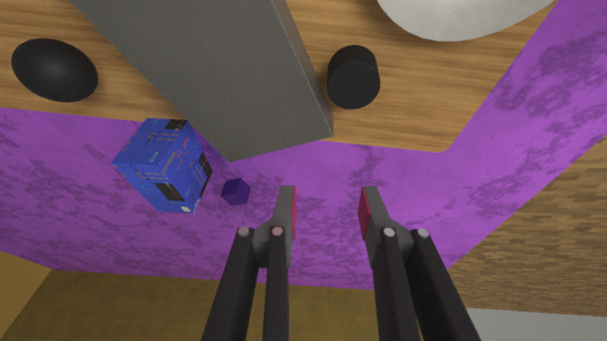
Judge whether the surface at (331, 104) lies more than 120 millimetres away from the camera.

yes

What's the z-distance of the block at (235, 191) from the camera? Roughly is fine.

374 millimetres

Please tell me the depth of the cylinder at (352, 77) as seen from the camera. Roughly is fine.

204 millimetres

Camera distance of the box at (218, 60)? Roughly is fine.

202 millimetres

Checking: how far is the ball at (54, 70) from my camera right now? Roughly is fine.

215 millimetres

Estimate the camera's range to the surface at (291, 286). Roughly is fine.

887 millimetres

